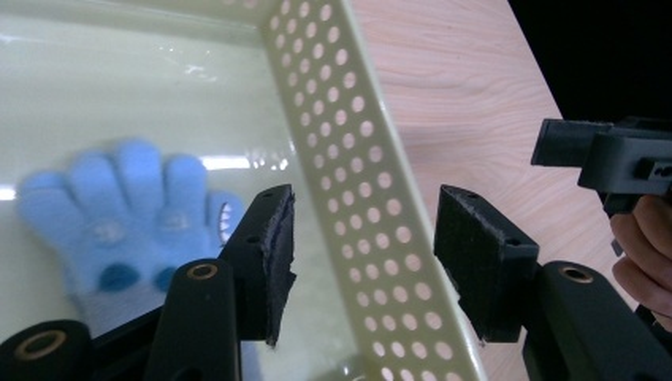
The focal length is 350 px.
Of the glove at 126,207 and the basket wall at 357,197, the shallower in depth is the glove.
Of the point at 468,188 and the point at 531,280, the shallower in depth is the point at 531,280.
Of the point at 439,340 and the point at 514,94, the shallower in depth is the point at 439,340.
Of the point at 473,178 and the point at 244,313, the shallower in depth is the point at 244,313.
The point at 170,250 appears at a camera distance of 15.7 centimetres.
Going straight from the point at 170,250 to the point at 514,94 covers 49.7 centimetres.
The estimated distance from the basket wall at 357,197 to the glove at 126,207 is 11.8 centimetres.
